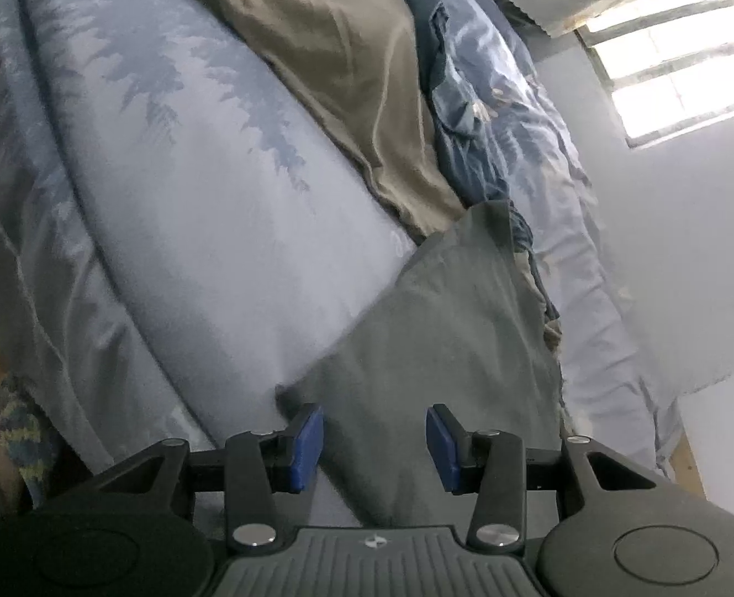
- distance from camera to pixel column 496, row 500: 6.8 cm.
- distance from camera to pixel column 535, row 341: 44.3 cm.
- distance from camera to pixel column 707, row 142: 106.8 cm.
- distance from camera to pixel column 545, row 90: 115.5 cm.
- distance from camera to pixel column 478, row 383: 30.8 cm.
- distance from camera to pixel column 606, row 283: 110.2 cm.
